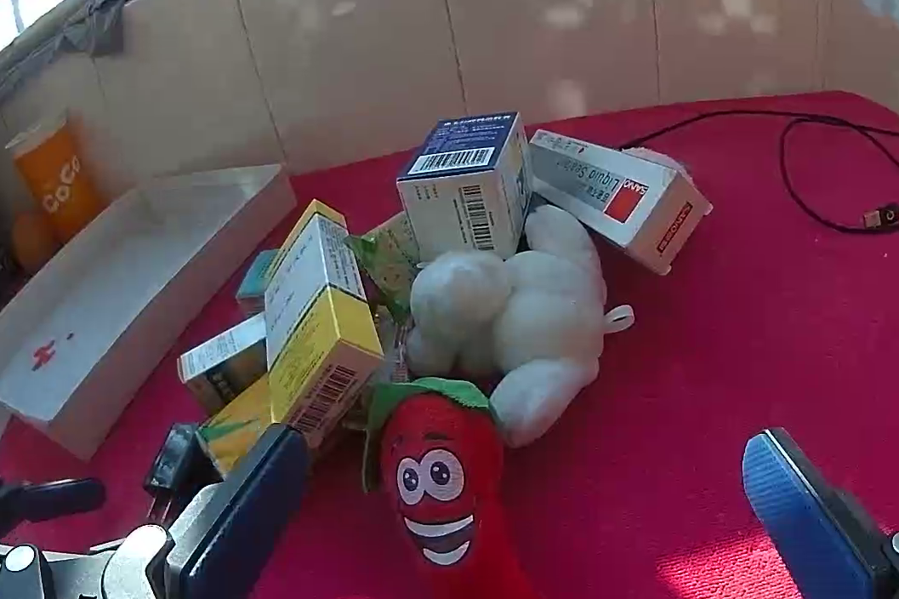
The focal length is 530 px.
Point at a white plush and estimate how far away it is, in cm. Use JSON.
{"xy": [525, 320], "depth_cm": 22.4}
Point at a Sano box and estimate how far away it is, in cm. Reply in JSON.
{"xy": [639, 204], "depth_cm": 23.4}
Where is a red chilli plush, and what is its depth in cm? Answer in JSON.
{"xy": [435, 450], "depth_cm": 17.1}
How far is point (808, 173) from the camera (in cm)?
36.2
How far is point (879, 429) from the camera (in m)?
0.19
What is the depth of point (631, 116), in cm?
49.0
